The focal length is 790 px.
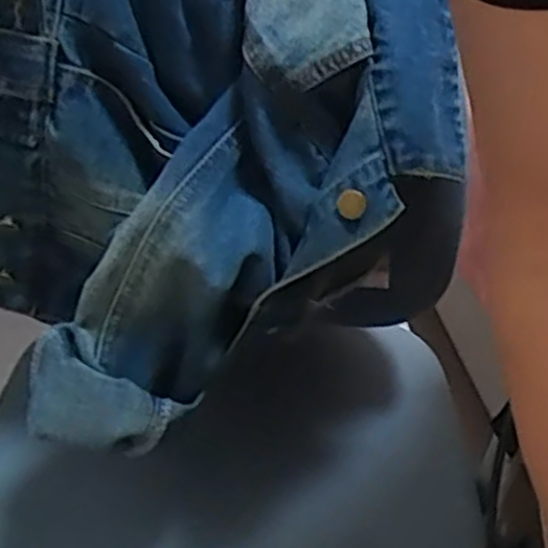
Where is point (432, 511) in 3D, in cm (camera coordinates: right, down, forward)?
(12.9, 19.3, 63.0)

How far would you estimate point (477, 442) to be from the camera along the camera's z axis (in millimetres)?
676

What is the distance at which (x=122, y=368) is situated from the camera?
0.517m

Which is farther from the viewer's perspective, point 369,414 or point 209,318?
point 369,414

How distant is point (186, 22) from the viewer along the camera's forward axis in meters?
0.484

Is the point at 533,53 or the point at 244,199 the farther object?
the point at 244,199

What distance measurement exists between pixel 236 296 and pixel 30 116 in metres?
0.169

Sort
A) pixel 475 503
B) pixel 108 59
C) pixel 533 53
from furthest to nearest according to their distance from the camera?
1. pixel 475 503
2. pixel 108 59
3. pixel 533 53

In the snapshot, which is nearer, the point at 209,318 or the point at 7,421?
the point at 209,318

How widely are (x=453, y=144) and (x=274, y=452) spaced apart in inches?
11.87

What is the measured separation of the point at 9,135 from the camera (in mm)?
512

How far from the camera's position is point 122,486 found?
63.1 centimetres

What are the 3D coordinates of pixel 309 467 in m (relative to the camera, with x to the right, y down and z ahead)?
(0.030, 0.159, 0.651)

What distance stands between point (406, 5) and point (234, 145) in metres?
0.128

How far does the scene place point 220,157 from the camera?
46.8 cm

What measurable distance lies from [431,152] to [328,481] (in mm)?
307

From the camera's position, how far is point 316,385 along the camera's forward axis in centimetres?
68.0

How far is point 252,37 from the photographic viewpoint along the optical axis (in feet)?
1.465

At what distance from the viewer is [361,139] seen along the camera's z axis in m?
0.454

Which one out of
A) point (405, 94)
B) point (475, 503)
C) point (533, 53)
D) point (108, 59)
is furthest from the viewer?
point (475, 503)

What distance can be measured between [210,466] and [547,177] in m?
0.416

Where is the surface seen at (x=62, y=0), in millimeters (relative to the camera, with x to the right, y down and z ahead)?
(-121, -159, 477)

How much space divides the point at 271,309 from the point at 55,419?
14.7cm
